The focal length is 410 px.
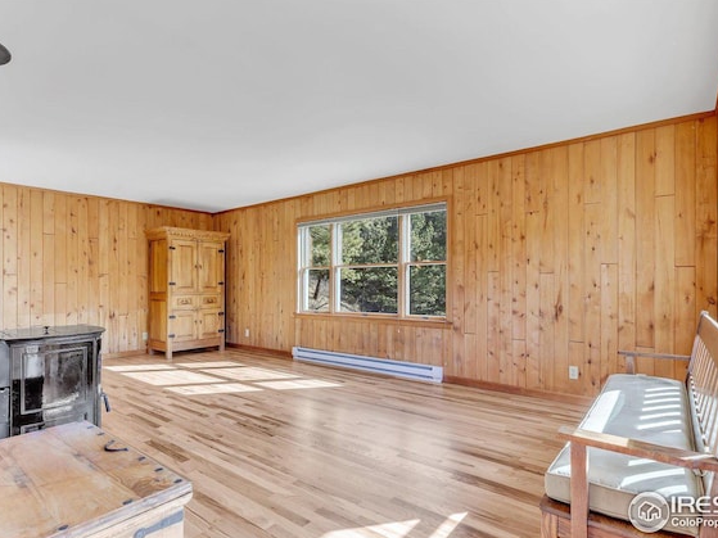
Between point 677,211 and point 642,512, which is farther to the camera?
point 677,211

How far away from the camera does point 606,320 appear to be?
3.45 m

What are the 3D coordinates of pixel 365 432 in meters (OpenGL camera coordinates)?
(0.05, -1.22, -3.05)

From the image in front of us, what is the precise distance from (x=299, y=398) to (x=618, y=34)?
143 inches

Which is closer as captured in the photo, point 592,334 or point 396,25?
point 396,25

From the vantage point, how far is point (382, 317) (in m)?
5.06

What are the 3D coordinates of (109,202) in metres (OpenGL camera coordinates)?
(-3.67, 0.99, -6.17)

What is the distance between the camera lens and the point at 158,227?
252 inches

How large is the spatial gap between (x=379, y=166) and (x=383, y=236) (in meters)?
0.97

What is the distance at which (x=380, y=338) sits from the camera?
5.03m

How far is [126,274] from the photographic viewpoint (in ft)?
20.8

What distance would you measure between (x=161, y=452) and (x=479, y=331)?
299 centimetres

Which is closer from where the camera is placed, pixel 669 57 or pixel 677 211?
pixel 669 57

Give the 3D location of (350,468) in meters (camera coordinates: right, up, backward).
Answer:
(-0.05, -1.20, -2.47)

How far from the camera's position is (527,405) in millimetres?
3581

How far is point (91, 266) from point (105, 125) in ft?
11.1

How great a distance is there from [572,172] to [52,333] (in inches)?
163

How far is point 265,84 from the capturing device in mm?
2634

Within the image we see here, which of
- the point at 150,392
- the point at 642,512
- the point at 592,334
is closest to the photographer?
the point at 642,512

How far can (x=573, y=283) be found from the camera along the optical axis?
3.62 meters

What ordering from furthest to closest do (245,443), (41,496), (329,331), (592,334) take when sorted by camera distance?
(329,331), (592,334), (245,443), (41,496)

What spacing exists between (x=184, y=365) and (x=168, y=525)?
5.25 metres

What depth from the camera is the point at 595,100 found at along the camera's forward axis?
2.83 meters
